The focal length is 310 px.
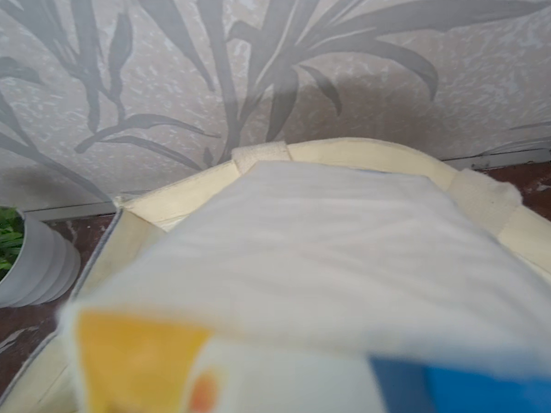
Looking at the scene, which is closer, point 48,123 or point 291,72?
point 291,72

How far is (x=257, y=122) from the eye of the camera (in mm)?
432

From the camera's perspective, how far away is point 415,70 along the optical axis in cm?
33.8

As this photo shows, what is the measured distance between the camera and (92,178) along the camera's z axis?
56.7 centimetres

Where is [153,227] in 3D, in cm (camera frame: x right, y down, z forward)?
(-8.8, 1.4, 25.0)

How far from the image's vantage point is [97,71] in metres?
0.366

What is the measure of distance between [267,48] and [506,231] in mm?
273

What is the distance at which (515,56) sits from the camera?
0.308 metres

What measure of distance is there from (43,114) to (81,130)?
0.041 m

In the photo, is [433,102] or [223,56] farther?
[433,102]

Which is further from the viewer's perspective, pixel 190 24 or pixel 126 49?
pixel 126 49

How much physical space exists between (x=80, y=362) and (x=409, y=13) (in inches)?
13.19

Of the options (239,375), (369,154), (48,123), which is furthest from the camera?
(48,123)

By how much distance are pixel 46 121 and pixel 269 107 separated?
287 millimetres

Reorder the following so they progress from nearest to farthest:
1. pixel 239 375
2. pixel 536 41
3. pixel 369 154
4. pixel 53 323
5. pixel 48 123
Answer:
pixel 239 375, pixel 369 154, pixel 536 41, pixel 48 123, pixel 53 323

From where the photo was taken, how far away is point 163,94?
39.2 centimetres

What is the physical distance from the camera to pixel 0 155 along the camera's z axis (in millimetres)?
514

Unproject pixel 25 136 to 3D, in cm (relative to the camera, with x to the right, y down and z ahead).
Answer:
(-33.2, -9.2, 47.1)

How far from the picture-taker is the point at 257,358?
98 mm

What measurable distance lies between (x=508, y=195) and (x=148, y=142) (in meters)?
0.452

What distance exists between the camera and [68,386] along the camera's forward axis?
22.6cm

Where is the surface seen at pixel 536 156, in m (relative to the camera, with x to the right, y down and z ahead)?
(0.430, -0.075, 0.446)

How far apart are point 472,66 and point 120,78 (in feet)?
1.337
